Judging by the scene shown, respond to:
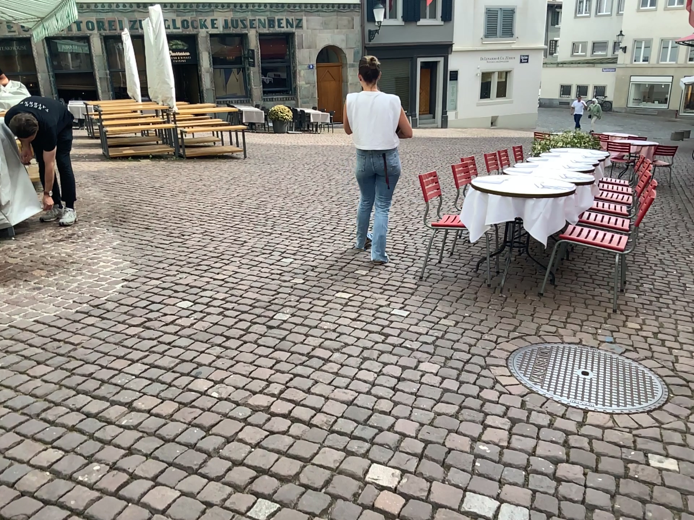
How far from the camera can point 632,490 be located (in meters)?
2.03

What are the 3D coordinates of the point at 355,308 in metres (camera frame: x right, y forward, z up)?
(0.09, 3.60, -0.30)

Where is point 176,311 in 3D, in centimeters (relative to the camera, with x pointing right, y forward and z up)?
(-98, 343, -30)

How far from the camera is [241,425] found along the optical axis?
2.30 meters

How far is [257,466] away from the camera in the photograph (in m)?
2.06

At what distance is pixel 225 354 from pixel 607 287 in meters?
2.91

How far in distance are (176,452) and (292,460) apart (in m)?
0.43

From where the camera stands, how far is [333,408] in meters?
2.45

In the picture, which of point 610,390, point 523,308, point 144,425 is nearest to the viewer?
point 144,425

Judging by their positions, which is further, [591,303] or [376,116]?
[376,116]

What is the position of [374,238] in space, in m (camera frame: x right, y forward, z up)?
(0.27, 4.72, 0.18)

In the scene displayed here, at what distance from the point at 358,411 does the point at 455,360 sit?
742 mm

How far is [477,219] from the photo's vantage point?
4.00 metres

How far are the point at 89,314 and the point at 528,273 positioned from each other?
3154mm

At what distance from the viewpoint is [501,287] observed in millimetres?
4168

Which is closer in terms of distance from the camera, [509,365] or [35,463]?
[35,463]

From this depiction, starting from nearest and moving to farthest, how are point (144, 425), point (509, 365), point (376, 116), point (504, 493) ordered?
point (504, 493)
point (144, 425)
point (509, 365)
point (376, 116)

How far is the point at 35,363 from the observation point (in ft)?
9.03

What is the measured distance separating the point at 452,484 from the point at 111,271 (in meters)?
3.03

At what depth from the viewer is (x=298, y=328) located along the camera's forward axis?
327cm

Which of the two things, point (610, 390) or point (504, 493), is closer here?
point (504, 493)

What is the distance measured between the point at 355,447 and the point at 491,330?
1.45 m

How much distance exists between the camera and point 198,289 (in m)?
3.81
